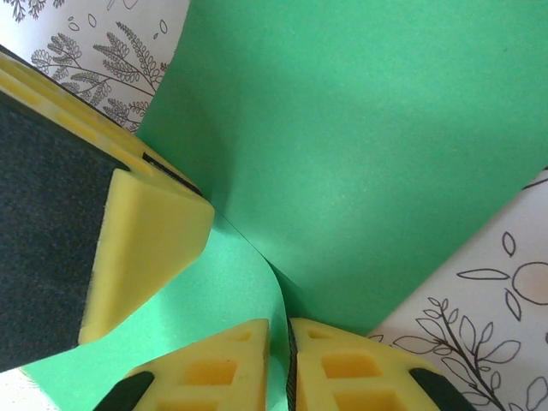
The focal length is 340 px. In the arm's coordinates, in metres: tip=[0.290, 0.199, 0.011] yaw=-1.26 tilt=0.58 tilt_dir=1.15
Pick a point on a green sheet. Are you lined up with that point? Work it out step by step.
Green sheet: pixel (368, 145)
Where the gripper would land: (280, 332)
Offset right in the image ≈ 0.023 m
Offset up in the image ≈ 0.050 m
Image right, in the arm's axes = (cos(yaw), sin(yaw)) = (cos(-1.26), sin(-1.26)) = (0.306, -0.952)
Image up, in the arm's axes = (-sin(yaw), cos(yaw)) = (0.952, 0.306)
Move = offset right · image right + offset up · image up = 0.023 · (0.306, -0.952) + 0.050 · (0.952, 0.306) = (0.055, -0.007) m
Target = tip + move = (0.290, 0.199) + (0.055, -0.007) = (0.345, 0.192) m
Length of the move = √(0.055² + (-0.007)²) = 0.055 m
Lined up (within 0.02 m)? 0.055 ≥ 0.02, so no
